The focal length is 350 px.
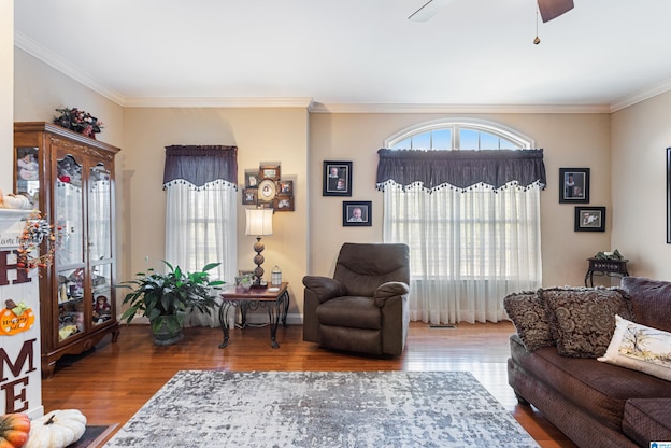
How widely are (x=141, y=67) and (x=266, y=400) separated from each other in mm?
3150

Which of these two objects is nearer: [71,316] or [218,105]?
[71,316]

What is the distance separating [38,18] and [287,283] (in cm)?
306

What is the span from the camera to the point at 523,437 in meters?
1.69

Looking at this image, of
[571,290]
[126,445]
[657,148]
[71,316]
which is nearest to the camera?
[126,445]

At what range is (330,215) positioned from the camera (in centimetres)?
441

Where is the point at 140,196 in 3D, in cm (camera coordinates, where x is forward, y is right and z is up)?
(416, -234, 33)

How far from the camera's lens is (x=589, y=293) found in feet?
7.56

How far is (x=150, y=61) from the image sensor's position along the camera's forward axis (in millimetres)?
3171

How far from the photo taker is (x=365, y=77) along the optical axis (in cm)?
352

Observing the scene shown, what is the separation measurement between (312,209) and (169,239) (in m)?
1.73

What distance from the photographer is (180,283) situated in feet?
11.5

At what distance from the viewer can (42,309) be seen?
2.67 meters

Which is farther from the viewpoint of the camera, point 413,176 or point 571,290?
point 413,176

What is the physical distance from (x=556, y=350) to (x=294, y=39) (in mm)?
2902

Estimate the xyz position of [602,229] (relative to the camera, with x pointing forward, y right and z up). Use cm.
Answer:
(437, 333, -7)

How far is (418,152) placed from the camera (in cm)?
433

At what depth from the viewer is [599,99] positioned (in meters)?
4.15

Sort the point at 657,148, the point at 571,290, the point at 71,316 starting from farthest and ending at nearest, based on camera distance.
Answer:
the point at 657,148 > the point at 71,316 > the point at 571,290

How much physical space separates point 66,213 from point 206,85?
1856 millimetres

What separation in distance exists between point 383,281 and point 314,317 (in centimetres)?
85

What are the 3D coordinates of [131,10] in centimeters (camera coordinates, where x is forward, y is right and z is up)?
(240, -141, 148)

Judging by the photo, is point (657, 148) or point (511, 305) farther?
point (657, 148)
